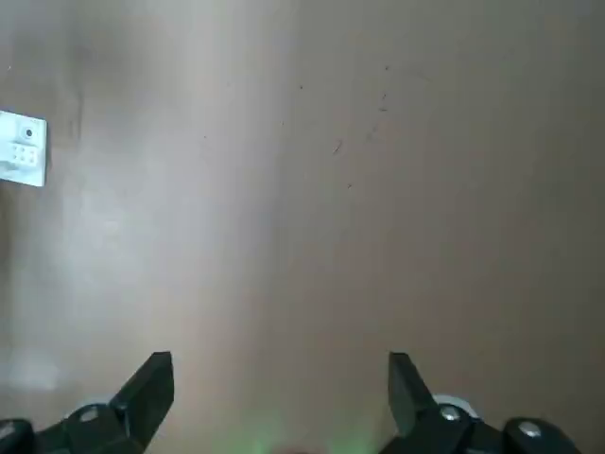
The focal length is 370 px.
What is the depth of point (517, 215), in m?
0.555
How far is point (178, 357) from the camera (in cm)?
62.4
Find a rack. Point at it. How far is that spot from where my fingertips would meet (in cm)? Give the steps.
Where the fingertips would meet: at (283, 356), depth ≈ 15.6 cm
Rack: at (21, 149), depth ≈ 53.4 cm
Ahead = object depth - fingertip depth = 53.4 - 15.6 = 37.8 cm
Right of the fingertips ≈ -40.7 cm
Down from the fingertips ≈ -17.0 cm
Total distance = sqrt(ahead^2 + right^2 + down^2) = sqrt(37.8^2 + (-40.7)^2 + (-17.0)^2) = 58.1 cm
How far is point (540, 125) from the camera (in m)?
0.523
